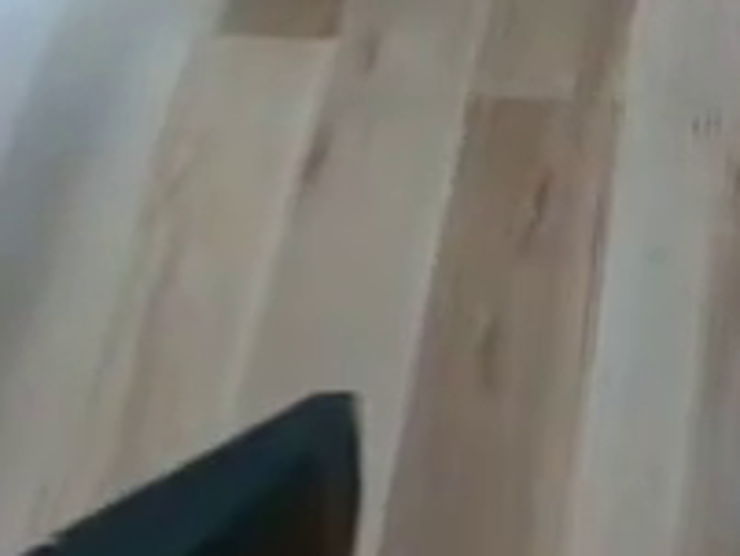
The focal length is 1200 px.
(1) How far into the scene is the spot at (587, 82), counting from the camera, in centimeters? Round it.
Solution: About 34cm
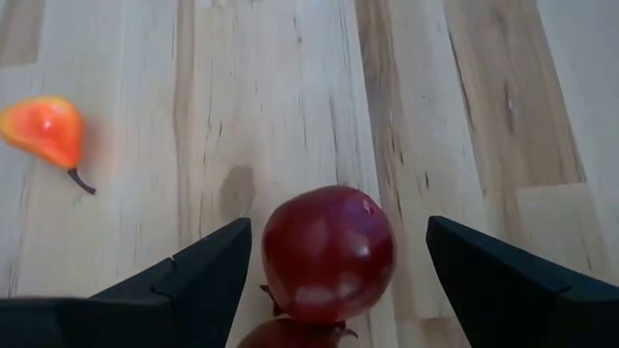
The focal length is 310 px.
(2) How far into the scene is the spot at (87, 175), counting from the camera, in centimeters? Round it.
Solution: About 16cm
